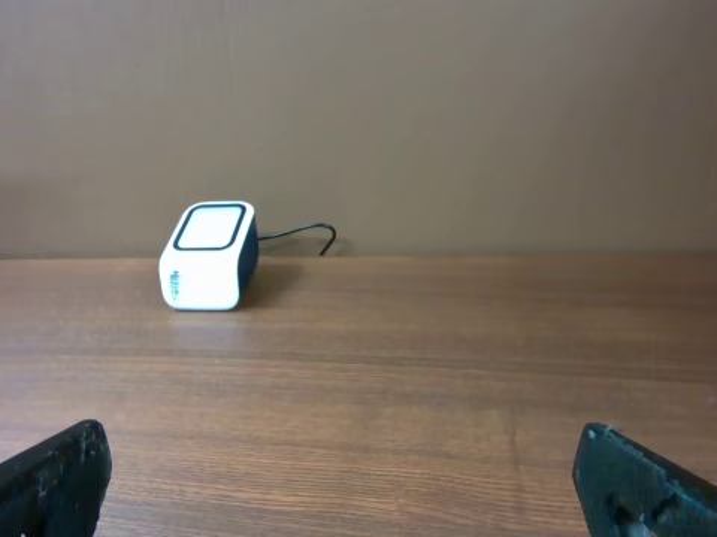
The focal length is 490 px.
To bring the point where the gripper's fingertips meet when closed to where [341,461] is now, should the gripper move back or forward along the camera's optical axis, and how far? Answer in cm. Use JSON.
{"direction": "forward", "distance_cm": 23.3}

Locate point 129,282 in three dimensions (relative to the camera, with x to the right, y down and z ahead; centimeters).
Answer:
(-28.8, 1.8, 59.8)

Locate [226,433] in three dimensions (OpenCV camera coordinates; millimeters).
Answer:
(-98, 122, 356)

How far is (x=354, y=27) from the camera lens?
53.3 cm

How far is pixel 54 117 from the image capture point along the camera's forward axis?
612 millimetres

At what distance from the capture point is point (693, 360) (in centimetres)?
40.7

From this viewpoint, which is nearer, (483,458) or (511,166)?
(483,458)

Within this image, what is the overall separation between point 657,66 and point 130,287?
0.647m

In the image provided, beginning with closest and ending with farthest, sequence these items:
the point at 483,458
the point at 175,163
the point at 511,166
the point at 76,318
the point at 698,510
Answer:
the point at 698,510
the point at 483,458
the point at 76,318
the point at 511,166
the point at 175,163

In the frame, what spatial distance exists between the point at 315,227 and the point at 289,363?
9.87 inches

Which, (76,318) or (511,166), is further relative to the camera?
(511,166)

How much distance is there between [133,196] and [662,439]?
640mm

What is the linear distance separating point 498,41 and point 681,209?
0.965ft

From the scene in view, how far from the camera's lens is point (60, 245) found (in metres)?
0.694

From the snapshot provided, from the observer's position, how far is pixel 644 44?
509mm

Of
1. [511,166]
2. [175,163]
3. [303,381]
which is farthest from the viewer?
[175,163]

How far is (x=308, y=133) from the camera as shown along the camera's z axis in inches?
23.19

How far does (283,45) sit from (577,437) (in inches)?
19.24

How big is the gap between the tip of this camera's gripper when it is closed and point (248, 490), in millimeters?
250

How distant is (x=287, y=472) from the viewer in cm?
32.2

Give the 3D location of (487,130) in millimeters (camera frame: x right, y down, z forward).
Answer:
(149, -160, 564)

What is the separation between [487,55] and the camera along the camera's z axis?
0.531 metres

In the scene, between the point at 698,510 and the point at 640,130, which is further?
the point at 640,130

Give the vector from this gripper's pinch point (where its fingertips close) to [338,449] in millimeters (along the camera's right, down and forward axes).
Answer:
(-11, 92, 243)

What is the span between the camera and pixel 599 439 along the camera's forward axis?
8.8 centimetres

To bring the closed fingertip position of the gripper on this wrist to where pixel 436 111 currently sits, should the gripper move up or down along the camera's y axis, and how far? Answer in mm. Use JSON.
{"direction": "up", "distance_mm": 216}

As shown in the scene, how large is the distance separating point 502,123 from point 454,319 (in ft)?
0.791
